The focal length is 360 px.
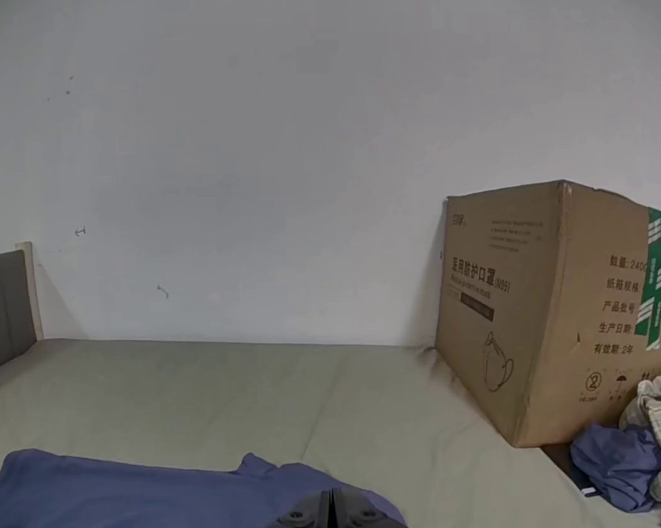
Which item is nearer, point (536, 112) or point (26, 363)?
point (26, 363)

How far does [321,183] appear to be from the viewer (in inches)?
43.82

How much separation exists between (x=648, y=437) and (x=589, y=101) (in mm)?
1235

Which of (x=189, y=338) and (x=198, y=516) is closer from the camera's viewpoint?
(x=198, y=516)

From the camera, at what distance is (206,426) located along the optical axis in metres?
0.617

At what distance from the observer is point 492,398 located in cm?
68.7

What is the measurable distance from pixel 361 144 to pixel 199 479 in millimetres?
998

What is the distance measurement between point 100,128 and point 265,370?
1.022 m

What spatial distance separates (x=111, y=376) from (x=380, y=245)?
2.890 ft

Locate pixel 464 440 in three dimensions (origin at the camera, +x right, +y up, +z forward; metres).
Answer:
(0.256, -0.325, 0.590)

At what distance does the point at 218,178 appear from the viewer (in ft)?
3.622

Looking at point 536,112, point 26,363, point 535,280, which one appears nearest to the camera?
point 535,280

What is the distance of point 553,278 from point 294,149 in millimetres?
834

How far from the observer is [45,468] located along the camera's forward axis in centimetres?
41.4

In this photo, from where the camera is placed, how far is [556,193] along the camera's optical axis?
525mm

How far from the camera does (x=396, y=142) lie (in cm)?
110.3

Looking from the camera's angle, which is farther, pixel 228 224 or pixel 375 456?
pixel 228 224

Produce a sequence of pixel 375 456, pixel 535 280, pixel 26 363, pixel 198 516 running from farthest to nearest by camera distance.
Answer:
pixel 26 363, pixel 535 280, pixel 375 456, pixel 198 516

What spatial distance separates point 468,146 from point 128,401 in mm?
1213

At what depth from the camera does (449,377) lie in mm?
889

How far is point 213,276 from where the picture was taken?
113.6cm

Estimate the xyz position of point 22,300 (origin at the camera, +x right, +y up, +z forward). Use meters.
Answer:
(-1.151, -0.070, 1.028)

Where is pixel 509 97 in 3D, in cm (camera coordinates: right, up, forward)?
(60.1, 60.5, 108.1)
